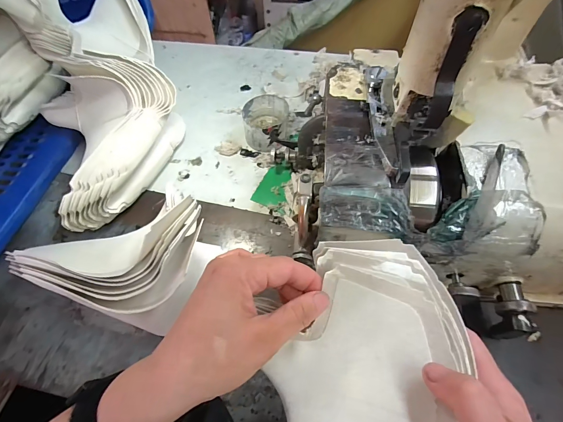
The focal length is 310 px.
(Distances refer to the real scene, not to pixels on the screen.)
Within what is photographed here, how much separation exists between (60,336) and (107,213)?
5.80 inches

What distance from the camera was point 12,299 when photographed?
37.1cm

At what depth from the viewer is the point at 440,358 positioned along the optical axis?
0.200m

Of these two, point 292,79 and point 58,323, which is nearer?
point 58,323

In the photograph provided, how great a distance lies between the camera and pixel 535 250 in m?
0.280

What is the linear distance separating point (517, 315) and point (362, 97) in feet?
0.889

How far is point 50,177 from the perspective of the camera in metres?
0.445

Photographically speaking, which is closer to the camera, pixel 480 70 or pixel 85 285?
pixel 85 285

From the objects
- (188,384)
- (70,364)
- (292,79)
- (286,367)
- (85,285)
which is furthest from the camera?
(292,79)

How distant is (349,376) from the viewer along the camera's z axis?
20.9cm

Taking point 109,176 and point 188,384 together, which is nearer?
point 188,384

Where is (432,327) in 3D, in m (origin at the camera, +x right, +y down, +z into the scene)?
(0.101, 0.078, 0.210)

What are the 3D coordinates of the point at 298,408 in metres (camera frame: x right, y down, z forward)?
(0.011, 0.125, 0.199)

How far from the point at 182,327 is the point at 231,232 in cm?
23.8

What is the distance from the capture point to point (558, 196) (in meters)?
0.275

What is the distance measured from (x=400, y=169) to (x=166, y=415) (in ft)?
0.804

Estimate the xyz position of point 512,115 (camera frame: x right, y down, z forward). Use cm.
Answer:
(24.0, -9.9, 32.6)

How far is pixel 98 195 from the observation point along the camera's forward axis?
368 millimetres

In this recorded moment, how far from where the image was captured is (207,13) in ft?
4.661

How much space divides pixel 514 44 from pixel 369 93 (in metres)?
0.182

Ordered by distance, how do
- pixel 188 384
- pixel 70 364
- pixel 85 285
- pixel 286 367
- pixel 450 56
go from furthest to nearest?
pixel 70 364 → pixel 85 285 → pixel 286 367 → pixel 450 56 → pixel 188 384

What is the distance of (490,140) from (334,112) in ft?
0.507

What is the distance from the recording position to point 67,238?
0.413 meters
